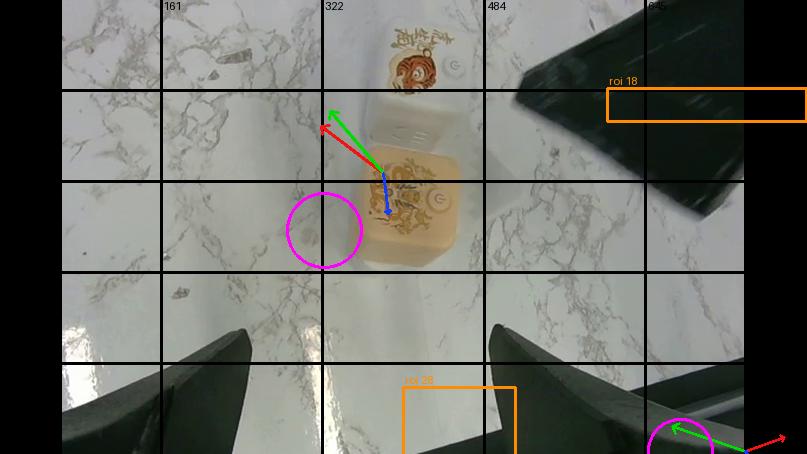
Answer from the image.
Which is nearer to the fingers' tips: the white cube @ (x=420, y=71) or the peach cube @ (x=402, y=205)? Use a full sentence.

For the white cube @ (x=420, y=71) versus the peach cube @ (x=402, y=205), the item nearer the tool tip is the peach cube.

